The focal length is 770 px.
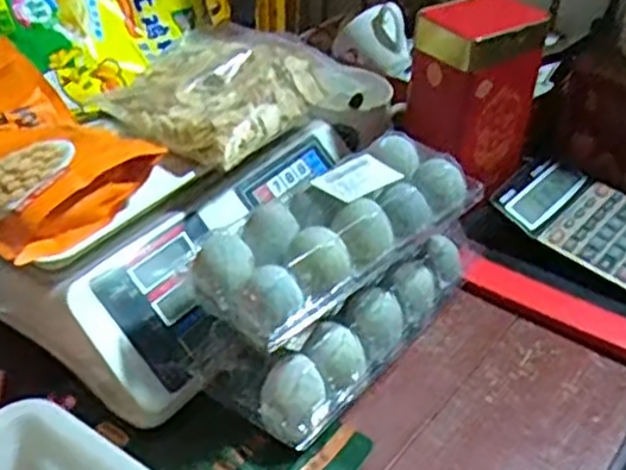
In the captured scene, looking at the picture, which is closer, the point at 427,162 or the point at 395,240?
the point at 395,240

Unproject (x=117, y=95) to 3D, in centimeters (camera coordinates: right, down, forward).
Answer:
(-17.3, -12.3, 68.8)

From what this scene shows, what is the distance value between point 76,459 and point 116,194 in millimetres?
198

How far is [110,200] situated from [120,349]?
0.355 ft

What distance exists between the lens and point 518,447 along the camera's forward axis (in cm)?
54.6

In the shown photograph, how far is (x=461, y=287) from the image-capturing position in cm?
68.0

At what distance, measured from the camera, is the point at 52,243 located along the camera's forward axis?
0.536 meters

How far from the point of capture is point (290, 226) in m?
0.549

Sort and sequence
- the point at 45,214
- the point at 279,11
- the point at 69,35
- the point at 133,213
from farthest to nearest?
the point at 279,11, the point at 69,35, the point at 133,213, the point at 45,214

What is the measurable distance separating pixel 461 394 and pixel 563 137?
408 millimetres

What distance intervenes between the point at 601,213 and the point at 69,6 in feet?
1.748

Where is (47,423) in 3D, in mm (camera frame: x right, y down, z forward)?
(-161, 114, 468)

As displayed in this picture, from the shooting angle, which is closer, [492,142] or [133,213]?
[133,213]

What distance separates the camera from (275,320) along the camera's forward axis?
1.578ft

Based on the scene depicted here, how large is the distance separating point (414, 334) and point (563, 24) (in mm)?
643

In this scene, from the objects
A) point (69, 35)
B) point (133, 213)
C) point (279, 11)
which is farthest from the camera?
point (279, 11)

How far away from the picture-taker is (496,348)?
2.063 ft

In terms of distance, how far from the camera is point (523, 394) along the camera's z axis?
1.925 feet

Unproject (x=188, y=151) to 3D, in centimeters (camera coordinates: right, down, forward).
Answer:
(-10.1, -6.8, 63.1)

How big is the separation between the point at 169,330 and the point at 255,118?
0.186 meters

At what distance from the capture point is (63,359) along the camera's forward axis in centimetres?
56.5

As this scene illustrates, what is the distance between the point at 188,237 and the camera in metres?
0.610

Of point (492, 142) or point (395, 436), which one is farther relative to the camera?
point (492, 142)
